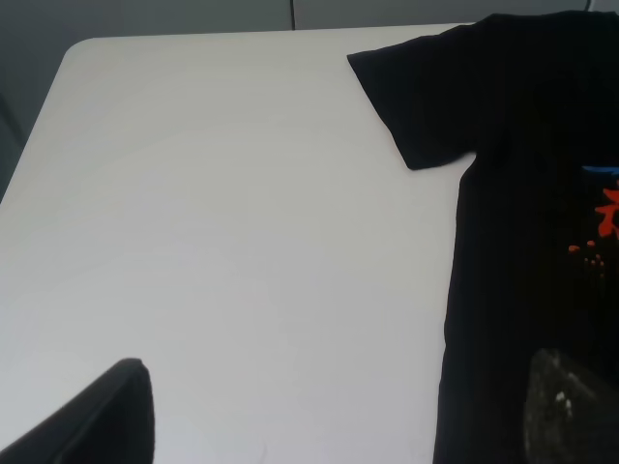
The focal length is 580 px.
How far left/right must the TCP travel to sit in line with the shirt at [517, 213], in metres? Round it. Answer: right by 0.16 metres
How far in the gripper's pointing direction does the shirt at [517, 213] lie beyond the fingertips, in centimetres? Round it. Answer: 34 centimetres
